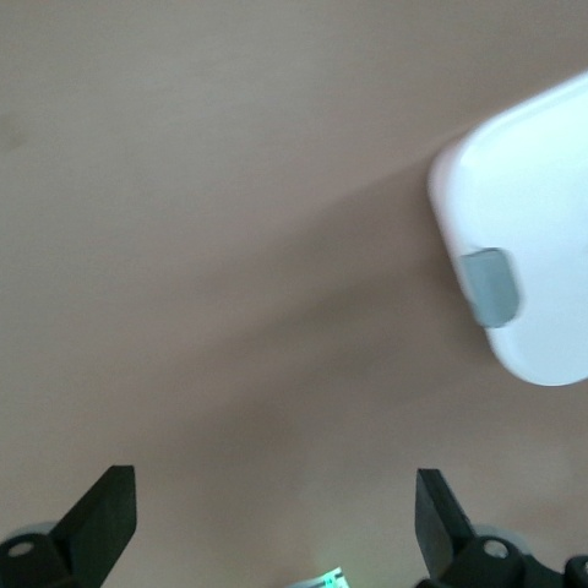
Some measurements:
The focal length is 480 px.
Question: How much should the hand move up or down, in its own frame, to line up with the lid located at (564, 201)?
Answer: 11.9 centimetres up

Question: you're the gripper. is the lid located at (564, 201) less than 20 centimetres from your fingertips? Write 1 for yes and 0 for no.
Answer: 0

